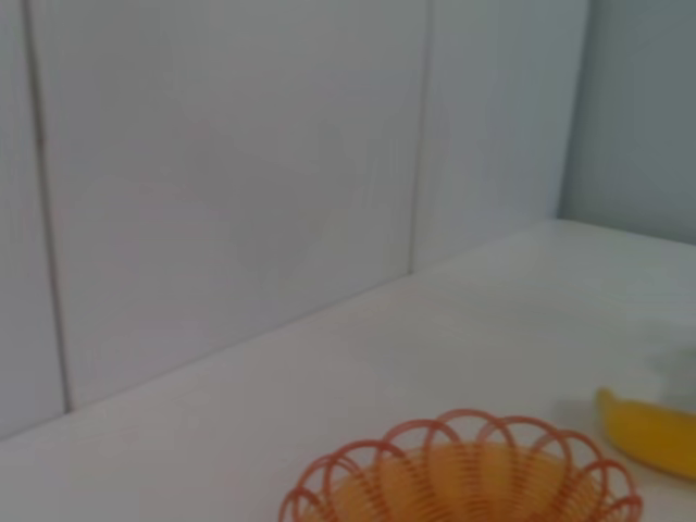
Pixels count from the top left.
closer to camera (the surface at <611, 145> vs the surface at <237, 342>):
surface at <237, 342>
camera distance the surface at <658, 84> minus the surface at <277, 252> (centimetres):
30
viewer distance to the surface at <386, 85> (centimetres):
59
camera depth of the surface at <306, 156> (centimetres):
54
the surface at <212, 70> depth from viewpoint (centimetres):
45
